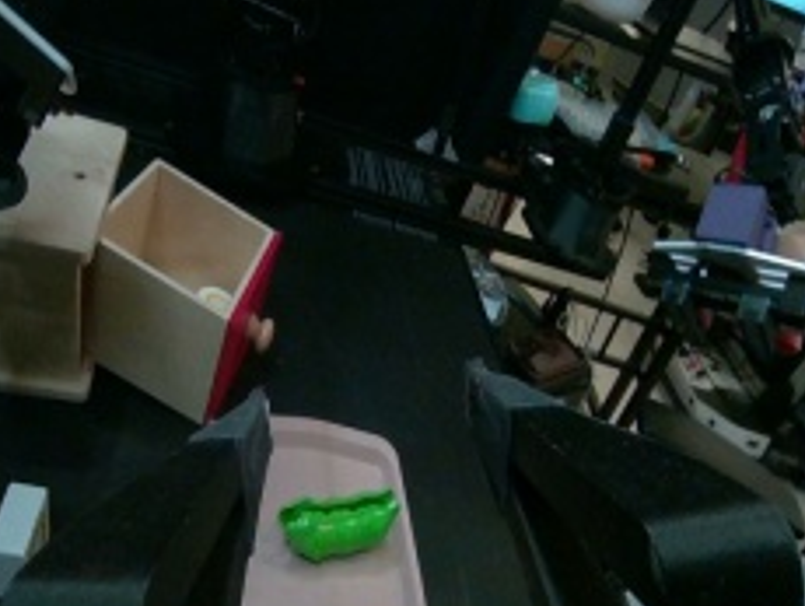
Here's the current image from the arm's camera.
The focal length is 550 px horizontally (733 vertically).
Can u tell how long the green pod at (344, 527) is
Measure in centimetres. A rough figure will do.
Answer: Roughly 8 cm.
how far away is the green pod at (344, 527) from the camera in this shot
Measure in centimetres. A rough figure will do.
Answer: The depth is 39 cm.
